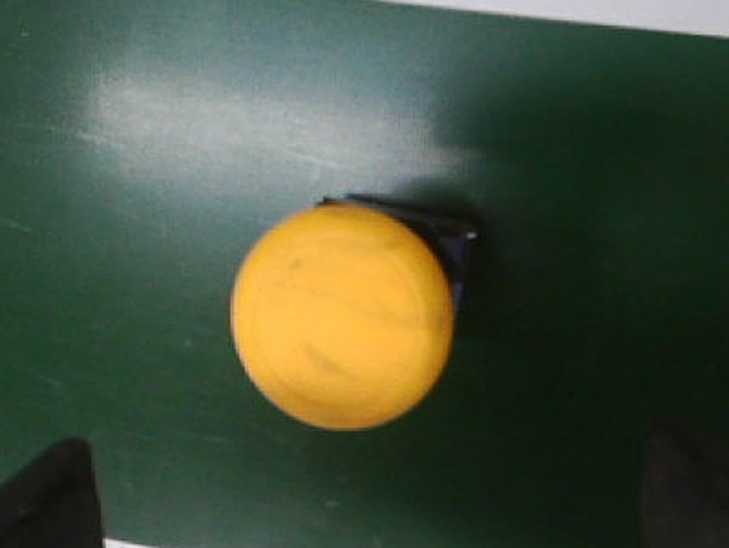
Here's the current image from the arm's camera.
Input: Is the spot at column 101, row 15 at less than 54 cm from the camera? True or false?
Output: True.
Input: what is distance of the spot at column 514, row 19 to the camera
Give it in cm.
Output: 20.9 cm.
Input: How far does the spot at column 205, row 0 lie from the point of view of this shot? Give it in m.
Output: 0.223 m.
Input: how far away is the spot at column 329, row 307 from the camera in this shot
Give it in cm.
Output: 14.3 cm.
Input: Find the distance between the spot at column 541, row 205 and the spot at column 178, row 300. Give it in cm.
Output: 9.6 cm.
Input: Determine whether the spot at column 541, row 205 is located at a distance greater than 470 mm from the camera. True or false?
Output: False.
